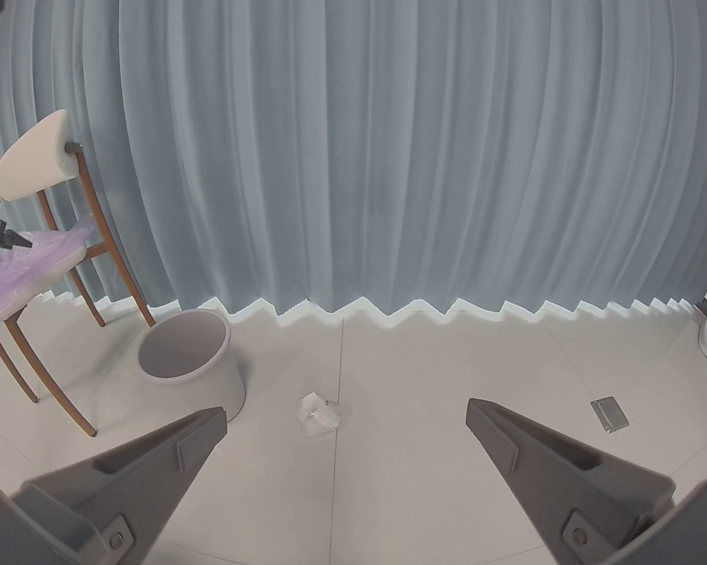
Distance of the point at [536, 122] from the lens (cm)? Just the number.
55.6
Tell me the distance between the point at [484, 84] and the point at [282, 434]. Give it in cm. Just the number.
100.5
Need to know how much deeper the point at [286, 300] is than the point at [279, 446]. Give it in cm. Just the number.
35.4
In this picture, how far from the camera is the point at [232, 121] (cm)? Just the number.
64.1
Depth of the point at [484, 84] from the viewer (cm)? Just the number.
51.6
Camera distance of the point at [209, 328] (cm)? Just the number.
61.3
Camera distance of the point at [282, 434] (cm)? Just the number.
56.4
